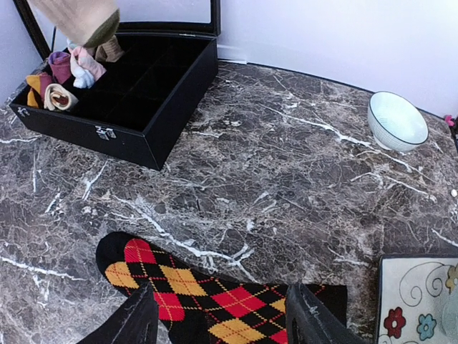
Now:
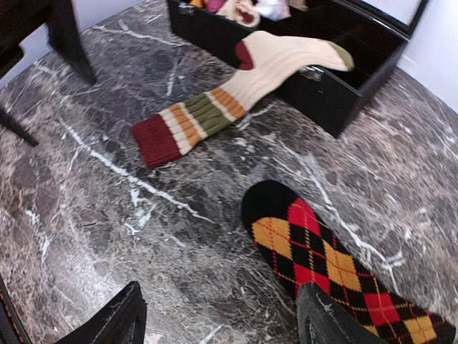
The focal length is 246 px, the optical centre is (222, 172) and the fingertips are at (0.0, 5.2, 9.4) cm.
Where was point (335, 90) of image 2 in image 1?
[129, 139]
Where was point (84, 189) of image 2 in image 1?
[7, 288]
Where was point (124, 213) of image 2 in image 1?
[34, 295]
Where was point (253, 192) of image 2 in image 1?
[99, 248]
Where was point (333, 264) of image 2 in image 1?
[177, 281]
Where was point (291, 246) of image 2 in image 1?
[134, 279]
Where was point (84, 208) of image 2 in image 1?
[12, 301]
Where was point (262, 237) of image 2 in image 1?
[114, 280]
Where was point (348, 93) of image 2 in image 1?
[137, 137]
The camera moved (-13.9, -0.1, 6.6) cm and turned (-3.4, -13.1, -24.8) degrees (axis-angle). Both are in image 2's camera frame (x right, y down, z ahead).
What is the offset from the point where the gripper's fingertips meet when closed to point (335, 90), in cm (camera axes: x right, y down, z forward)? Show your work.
Same point in image 1: (129, 139)
Lens distortion: too large to triangulate
Depth by eye ≈ 23.2 cm
Right of the camera ≈ 12.0 cm
Down from the camera ≈ -8.7 cm
From the fingertips = (right, down, depth) - fingertips = (12.0, -8.7, 23.2) - (0.0, 5.2, 9.4) = (12.0, -13.9, 13.8) cm
Between the fingers? no
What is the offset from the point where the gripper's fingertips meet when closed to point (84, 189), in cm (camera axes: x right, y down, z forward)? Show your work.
Same point in image 1: (7, 288)
Lens distortion: too large to triangulate
Depth by eye ≈ 24.9 cm
Right of the camera ≈ -15.7 cm
Down from the camera ≈ 1.9 cm
From the fingertips = (right, down, depth) - fingertips = (-15.7, 1.9, 24.9) - (0.0, 5.2, 9.4) = (-15.7, -3.3, 15.5) cm
Between the fingers? no
